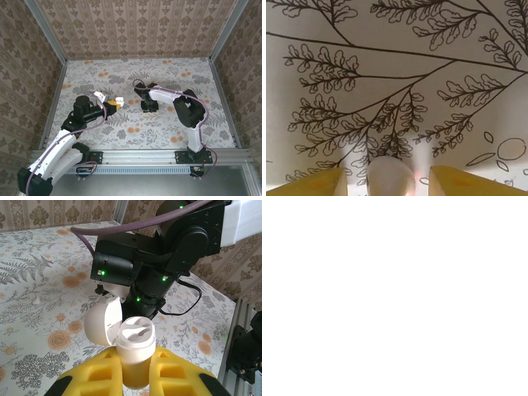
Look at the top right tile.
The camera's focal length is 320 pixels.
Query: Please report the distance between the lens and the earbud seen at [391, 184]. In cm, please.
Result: around 9.1 cm
